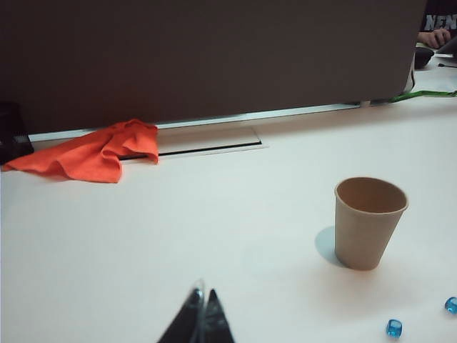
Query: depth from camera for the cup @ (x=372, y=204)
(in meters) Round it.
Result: 0.39m
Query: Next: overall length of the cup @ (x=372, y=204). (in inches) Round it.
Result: 4in
